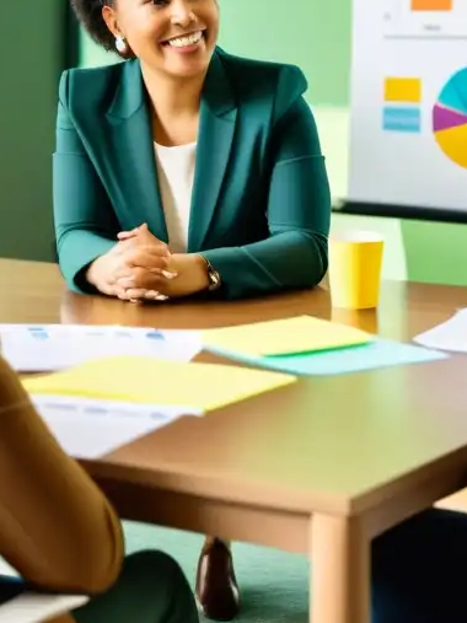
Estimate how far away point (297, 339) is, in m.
1.94
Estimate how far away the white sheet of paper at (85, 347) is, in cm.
189.6
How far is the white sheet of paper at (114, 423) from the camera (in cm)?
152.7
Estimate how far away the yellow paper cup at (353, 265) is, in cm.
219.9
